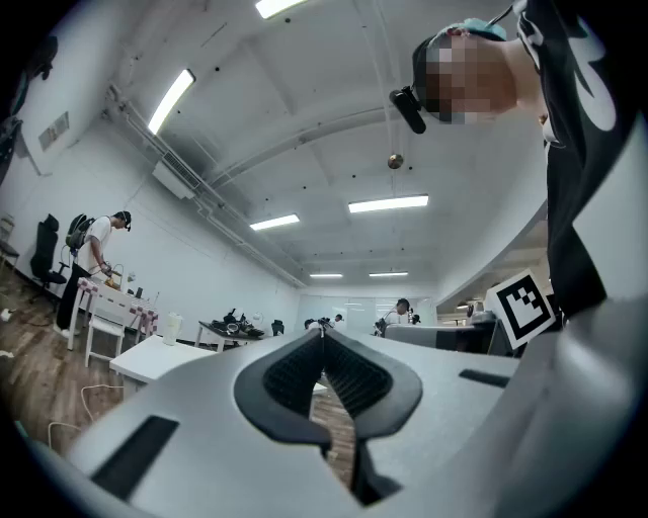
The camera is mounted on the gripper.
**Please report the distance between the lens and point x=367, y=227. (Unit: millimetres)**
3829 mm.

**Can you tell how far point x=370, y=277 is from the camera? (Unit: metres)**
5.66 m.

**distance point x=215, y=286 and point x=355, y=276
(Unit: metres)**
4.76 m.

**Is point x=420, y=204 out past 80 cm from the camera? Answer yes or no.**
Yes.

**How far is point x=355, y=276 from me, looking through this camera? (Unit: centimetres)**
590 cm.

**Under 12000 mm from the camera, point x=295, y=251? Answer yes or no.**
Yes.

